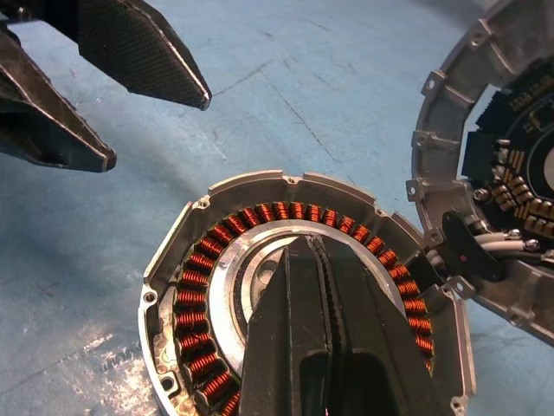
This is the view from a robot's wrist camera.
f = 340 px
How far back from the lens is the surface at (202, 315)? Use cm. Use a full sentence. The z-distance from the camera to the surface at (202, 315) is 9.9 cm.
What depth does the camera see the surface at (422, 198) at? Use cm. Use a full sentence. The picture puts the surface at (422, 198) at a depth of 11.9 cm.
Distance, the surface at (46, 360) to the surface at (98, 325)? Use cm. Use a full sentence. As the crow flies, the surface at (46, 360) to the surface at (98, 325) is 1.7 cm.
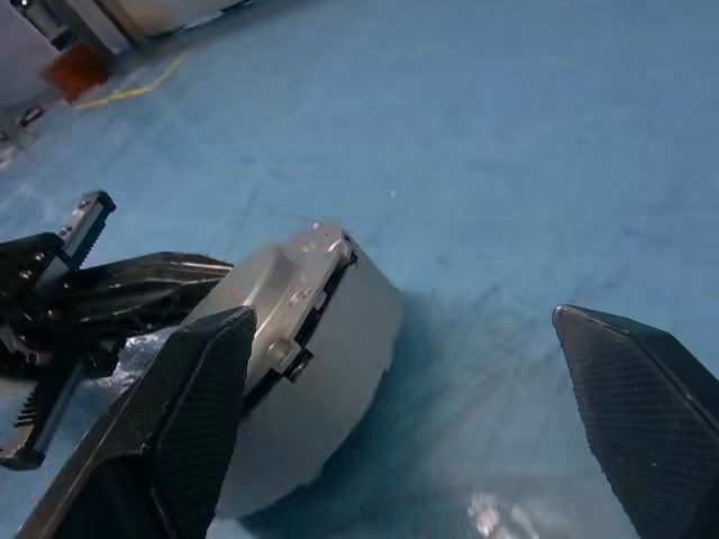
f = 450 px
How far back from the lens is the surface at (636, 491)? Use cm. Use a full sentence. The z-distance from the camera to the surface at (636, 491) is 7.1 cm.
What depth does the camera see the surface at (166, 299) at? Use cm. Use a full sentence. The picture puts the surface at (166, 299) at a depth of 16.0 cm.
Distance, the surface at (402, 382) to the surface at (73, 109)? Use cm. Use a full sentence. As the crow flies, the surface at (402, 382) to the surface at (73, 109) is 99.0 cm.
